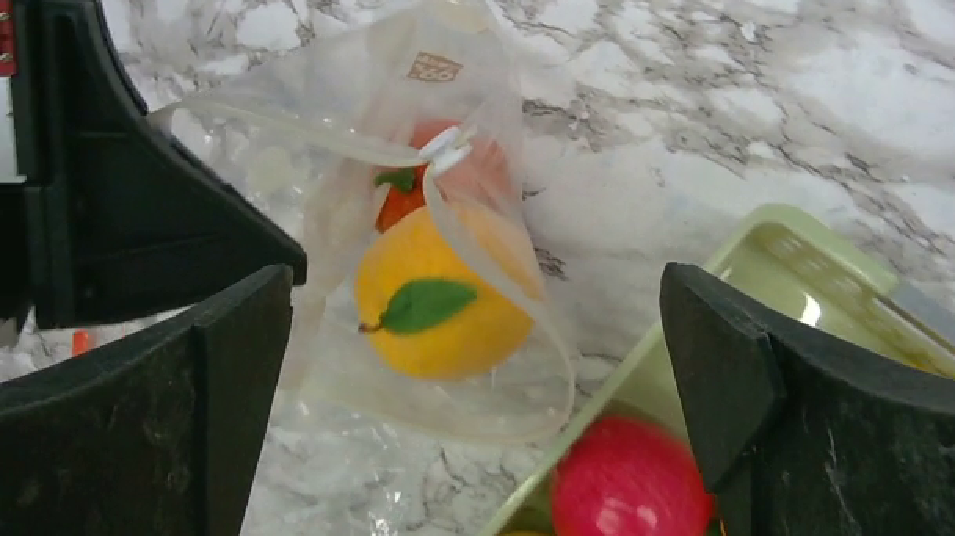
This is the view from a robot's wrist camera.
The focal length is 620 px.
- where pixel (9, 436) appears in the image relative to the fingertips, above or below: below
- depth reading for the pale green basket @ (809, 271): 31.2 centimetres
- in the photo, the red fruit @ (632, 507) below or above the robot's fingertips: below
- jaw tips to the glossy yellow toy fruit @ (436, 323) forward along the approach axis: 3.9 centimetres
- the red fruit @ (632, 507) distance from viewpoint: 27.9 centimetres
